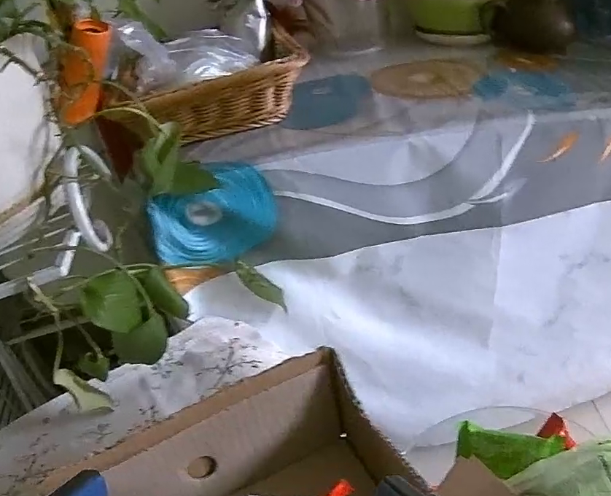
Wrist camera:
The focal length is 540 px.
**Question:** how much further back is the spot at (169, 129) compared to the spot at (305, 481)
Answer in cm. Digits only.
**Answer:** 7.8

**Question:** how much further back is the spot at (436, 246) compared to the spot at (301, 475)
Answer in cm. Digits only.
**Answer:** 16.8

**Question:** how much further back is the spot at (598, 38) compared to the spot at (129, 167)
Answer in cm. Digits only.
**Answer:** 14.1

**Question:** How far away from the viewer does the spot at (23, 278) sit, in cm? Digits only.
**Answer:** 33.6

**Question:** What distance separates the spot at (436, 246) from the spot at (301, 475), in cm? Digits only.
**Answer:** 25.4

